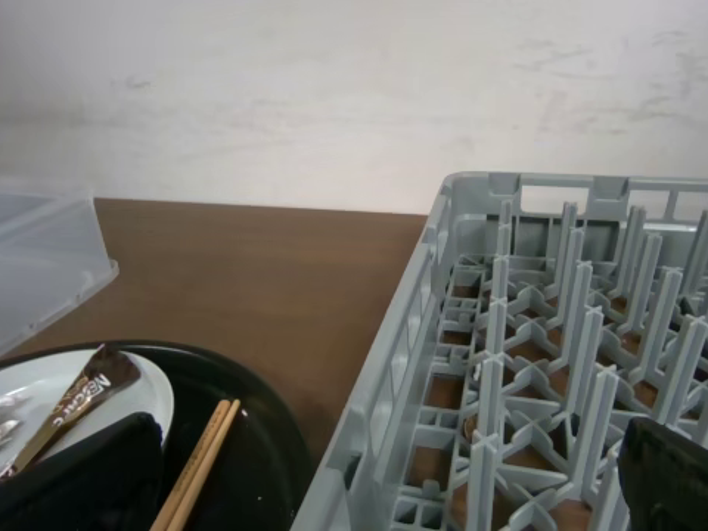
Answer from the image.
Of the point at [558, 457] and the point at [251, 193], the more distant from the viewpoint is the point at [251, 193].
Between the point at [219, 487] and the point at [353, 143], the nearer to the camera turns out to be the point at [219, 487].
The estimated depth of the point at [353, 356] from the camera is 0.39 meters.
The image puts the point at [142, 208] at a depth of 0.74 meters.
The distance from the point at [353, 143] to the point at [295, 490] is 0.45 meters.
